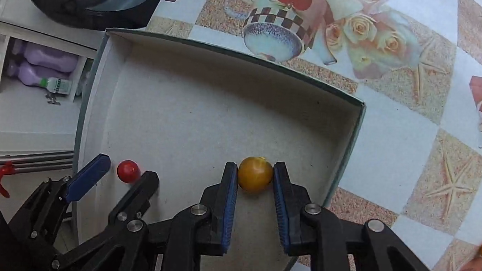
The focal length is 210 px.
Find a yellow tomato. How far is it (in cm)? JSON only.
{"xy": [255, 174], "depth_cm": 11.3}
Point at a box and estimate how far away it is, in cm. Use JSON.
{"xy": [224, 53], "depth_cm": 10.9}
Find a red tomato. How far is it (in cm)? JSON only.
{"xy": [128, 171], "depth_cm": 14.3}
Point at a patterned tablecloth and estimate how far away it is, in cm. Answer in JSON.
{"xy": [413, 26], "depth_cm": 10.5}
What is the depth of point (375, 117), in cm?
11.4
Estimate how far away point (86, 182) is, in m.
0.130
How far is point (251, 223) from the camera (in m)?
0.129
